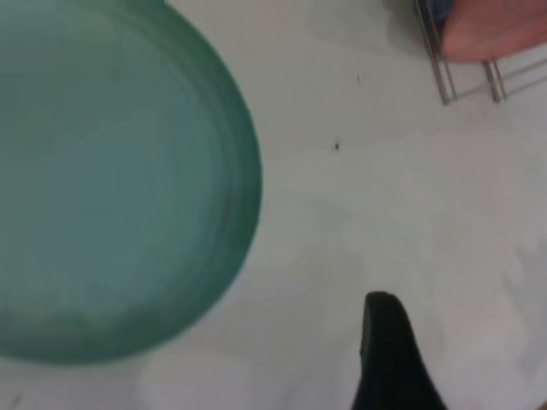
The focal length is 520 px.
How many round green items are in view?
There is one round green item.

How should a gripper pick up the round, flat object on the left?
Grip it by the rim

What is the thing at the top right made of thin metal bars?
A wire rack or basket

At what distance from the camera does the green plate located at (x=111, y=172) appear? No need to be exact.
28 centimetres.

How far do you reckon the surface at (x=167, y=327) is from the green plate located at (x=111, y=172)? No need to be exact.
Looks like 9 centimetres.

